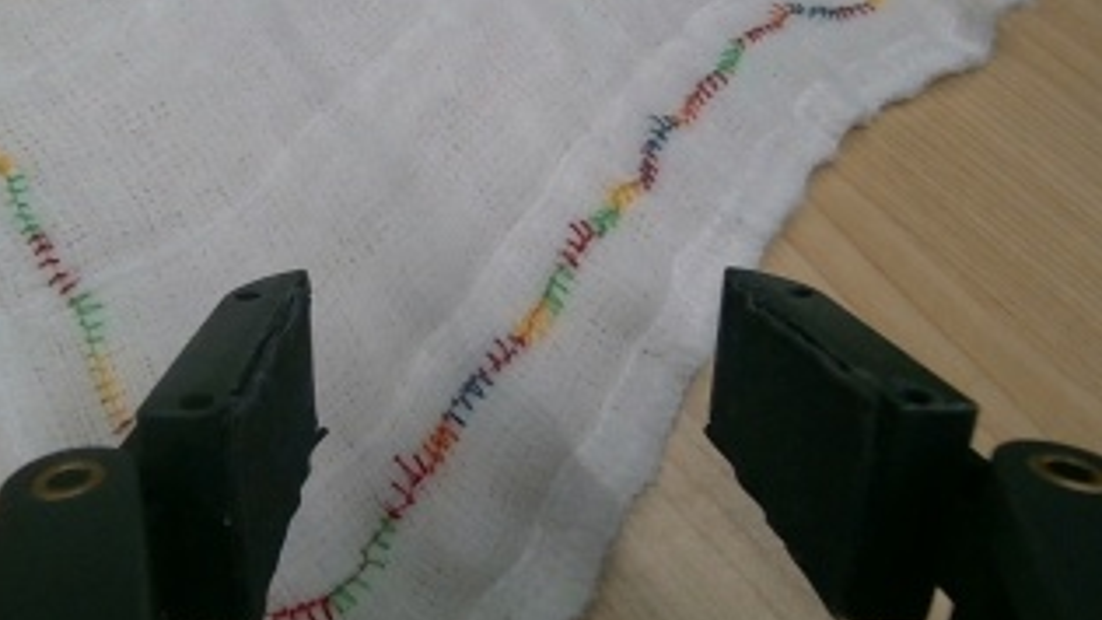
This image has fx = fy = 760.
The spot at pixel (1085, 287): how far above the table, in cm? 0.0
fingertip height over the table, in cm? 2.7
